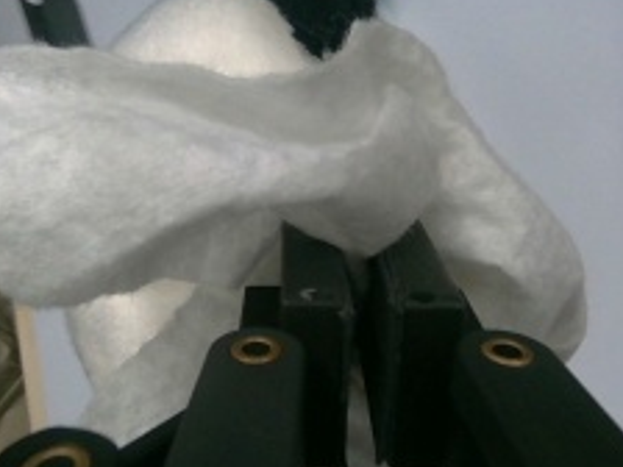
how far the white wipe seen at (157, 190) from the spot at (382, 390)
approx 3.9 centimeters
From where this photo was taken, how far away is the white wipe seen at (157, 190)?
The white wipe seen at (157, 190) sits about 7.1 centimeters away.
The spot at (54, 248) from the spot at (349, 195), distance?
3.7 centimeters
checking depth order, the spot at (157, 373) or the spot at (51, 129) nearer the camera?
The spot at (51, 129) is closest.
Distance of the spot at (385, 371) from the lens?
Close to 7.7 centimeters.
How far into the scene is the spot at (382, 390), counting from the camera?
Maybe 8.0 centimeters.
For this image, is the spot at (349, 195) less than 14 centimeters away from the camera?
yes
Work out which of the spot at (54, 248) and the spot at (48, 393) is closer to the camera.
The spot at (54, 248) is closer to the camera.
